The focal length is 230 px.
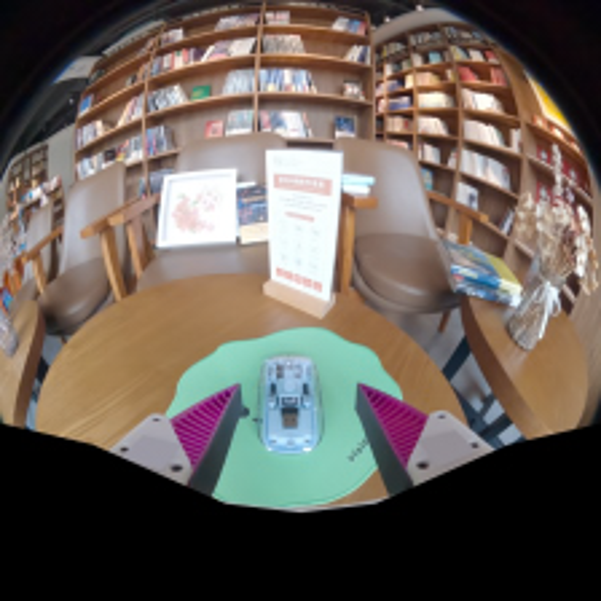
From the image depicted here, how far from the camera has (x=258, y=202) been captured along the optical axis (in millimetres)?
769

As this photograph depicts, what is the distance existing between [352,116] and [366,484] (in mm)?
2264

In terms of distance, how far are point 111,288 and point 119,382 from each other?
0.613 metres

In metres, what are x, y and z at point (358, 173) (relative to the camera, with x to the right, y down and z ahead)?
(0.234, -0.517, 0.841)

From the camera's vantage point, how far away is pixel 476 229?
182.4 cm

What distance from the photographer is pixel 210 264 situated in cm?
64.1

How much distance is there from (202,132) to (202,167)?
1.181 m

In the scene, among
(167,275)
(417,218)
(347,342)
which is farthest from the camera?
(417,218)

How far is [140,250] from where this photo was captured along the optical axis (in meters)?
0.643

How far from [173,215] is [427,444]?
0.899 meters

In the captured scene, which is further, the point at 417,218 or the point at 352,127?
the point at 352,127

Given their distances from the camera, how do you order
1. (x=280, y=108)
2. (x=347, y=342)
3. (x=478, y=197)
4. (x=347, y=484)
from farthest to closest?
(x=478, y=197) → (x=280, y=108) → (x=347, y=342) → (x=347, y=484)

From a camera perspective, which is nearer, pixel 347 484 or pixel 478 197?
pixel 347 484

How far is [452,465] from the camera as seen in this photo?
55mm

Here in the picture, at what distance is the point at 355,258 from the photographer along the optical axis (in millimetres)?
757

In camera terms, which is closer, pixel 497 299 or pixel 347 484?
pixel 347 484

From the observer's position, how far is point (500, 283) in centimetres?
36.6

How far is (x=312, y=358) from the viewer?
0.893 ft

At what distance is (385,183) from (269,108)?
131.6 cm

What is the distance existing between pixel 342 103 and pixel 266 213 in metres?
1.504

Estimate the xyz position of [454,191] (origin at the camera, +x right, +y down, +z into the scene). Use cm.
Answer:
(149.6, -104.7, 172.9)

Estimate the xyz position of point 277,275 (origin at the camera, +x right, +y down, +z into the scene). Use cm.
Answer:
(-3.5, -3.8, 35.9)

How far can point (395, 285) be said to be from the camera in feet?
1.982
